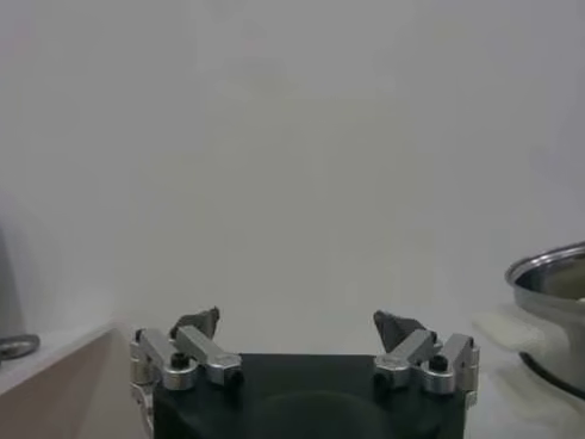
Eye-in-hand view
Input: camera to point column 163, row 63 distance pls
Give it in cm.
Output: Around 69.6 cm.
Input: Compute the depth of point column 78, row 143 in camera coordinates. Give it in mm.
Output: Around 715 mm.
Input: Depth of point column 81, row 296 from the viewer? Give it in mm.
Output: Around 724 mm.
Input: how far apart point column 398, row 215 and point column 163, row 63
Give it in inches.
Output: Around 19.4 in.
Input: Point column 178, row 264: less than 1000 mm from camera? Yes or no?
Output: Yes.
